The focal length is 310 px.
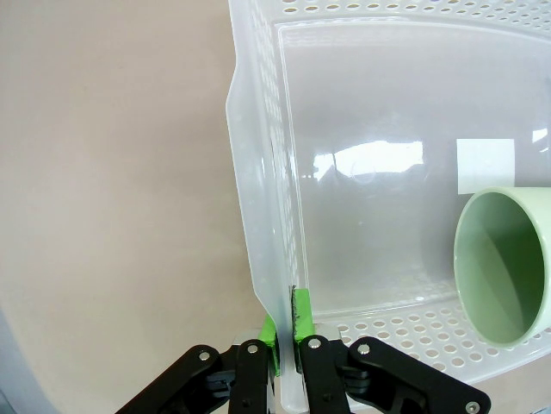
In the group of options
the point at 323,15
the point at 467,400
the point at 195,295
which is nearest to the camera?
the point at 467,400

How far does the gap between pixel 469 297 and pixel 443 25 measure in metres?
0.180

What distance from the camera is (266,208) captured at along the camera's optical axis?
0.112 meters

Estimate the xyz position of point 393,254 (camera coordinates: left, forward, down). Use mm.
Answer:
(-79, 198, 28)

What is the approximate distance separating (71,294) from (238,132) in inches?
9.97

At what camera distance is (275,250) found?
11.8 cm

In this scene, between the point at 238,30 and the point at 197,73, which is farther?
the point at 197,73

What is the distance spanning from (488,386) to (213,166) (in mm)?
317

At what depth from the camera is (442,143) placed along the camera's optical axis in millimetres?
177

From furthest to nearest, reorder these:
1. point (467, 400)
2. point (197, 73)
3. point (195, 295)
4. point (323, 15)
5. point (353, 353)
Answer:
point (195, 295) > point (197, 73) > point (323, 15) > point (353, 353) > point (467, 400)

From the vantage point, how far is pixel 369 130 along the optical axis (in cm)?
18.1

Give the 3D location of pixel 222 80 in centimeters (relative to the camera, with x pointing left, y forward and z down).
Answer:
(3.3, 18.5, -8.3)

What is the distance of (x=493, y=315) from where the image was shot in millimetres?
159

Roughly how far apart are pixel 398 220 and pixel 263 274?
0.116 metres

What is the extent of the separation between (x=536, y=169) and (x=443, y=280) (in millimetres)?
111

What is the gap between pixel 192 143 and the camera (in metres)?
0.197

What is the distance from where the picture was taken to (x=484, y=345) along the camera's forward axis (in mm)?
157

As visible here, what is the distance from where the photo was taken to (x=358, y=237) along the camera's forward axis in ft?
0.651

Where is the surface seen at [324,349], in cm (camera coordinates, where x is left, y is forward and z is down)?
(-1.7, 10.0, 4.8)

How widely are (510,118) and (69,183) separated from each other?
0.338 metres

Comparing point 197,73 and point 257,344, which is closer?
point 257,344

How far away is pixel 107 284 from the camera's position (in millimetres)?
235
